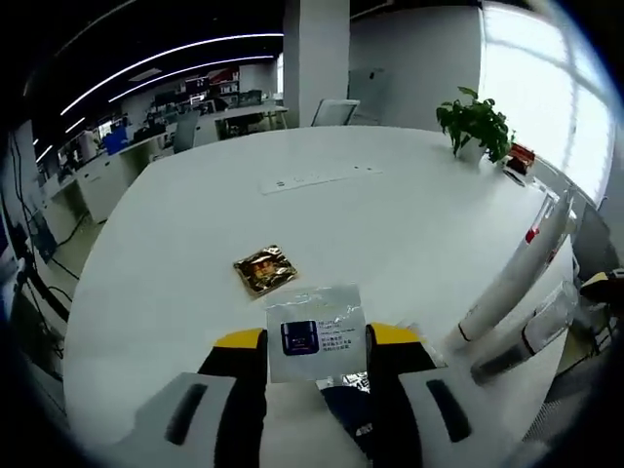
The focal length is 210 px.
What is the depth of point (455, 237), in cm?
29.4
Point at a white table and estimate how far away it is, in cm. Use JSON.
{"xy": [390, 224], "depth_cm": 31.8}
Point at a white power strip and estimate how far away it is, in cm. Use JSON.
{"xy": [317, 178], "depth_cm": 44.1}
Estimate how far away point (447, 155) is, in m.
0.703
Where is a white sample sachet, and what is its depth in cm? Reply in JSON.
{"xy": [317, 323], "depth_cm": 11.2}
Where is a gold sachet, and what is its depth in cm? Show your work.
Location: (265, 270)
Edges: (243, 282), (287, 258)
Size in the image = √((287 − 243)² + (282 − 258)²) = 50 px
Real size ≈ 6.3 cm
Depth = focal length × real size / size in the image = 210 × 6.3 / 50 = 26.5 cm
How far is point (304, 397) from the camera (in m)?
0.134
